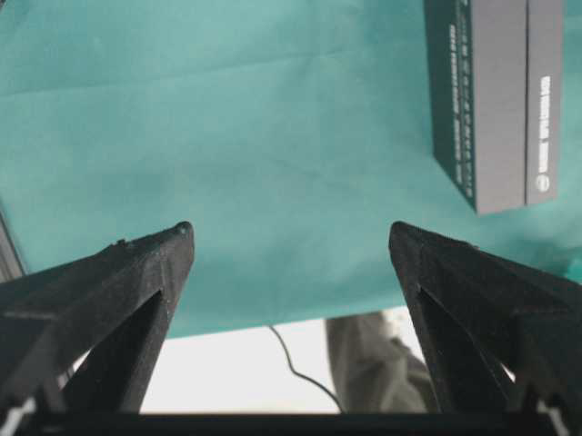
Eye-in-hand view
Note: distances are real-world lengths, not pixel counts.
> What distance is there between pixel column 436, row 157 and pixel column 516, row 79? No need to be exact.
0.12 m
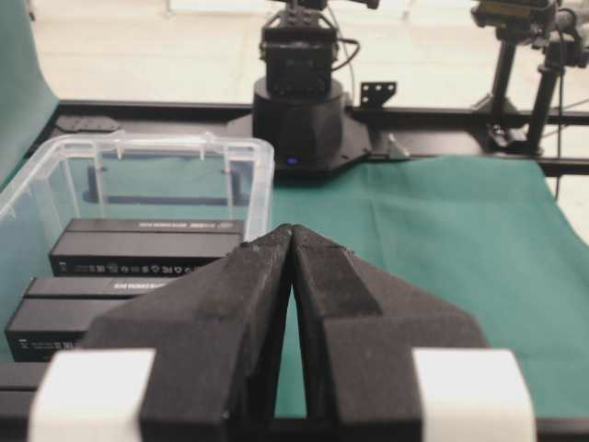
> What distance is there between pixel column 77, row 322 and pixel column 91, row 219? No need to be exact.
0.13 m
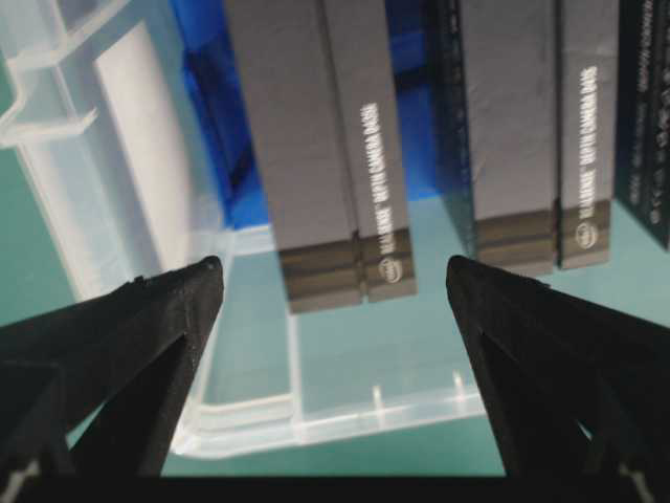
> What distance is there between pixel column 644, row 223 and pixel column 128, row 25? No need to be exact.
0.23 m
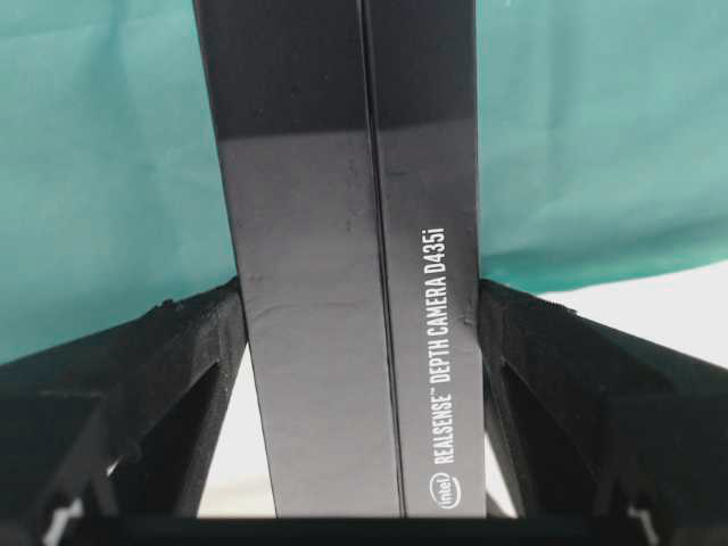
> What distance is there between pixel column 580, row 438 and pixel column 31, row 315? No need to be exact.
0.48 m
